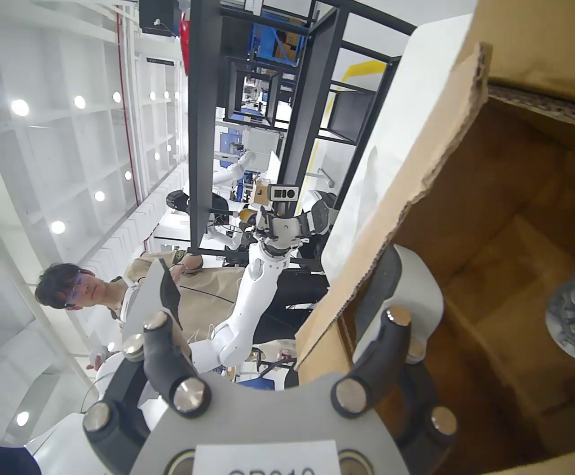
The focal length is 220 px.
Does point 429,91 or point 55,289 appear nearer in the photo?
point 429,91

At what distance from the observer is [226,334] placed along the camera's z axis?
0.621m

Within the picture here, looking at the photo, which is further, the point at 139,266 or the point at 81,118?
the point at 81,118

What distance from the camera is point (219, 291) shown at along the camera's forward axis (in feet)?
3.122

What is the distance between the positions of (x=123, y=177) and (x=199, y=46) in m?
5.776

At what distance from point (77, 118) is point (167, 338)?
17.483ft

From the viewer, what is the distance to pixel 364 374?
0.061m

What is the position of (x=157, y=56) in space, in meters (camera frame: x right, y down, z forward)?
(-2.392, -3.611, 3.917)

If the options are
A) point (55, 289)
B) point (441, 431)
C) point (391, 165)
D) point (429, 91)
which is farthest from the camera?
point (55, 289)

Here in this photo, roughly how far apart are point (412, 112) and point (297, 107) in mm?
519

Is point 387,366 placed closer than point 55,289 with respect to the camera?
Yes

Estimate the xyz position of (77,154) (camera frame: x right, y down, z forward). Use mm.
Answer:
(-3636, -1587, 3695)

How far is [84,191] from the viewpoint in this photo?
4000 mm

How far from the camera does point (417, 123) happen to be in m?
0.357

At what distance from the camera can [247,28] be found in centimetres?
210.1

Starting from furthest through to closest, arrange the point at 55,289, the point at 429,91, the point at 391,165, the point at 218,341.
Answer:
the point at 55,289, the point at 218,341, the point at 391,165, the point at 429,91

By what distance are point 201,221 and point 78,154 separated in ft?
15.133

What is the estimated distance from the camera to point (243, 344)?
614 mm

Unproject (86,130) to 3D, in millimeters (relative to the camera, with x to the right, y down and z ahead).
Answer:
(-3534, -2056, 3735)

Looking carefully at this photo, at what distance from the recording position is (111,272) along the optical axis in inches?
163.68

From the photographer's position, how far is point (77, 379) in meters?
3.755

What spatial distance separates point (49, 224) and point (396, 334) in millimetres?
5077

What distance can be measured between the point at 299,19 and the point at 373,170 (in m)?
3.243
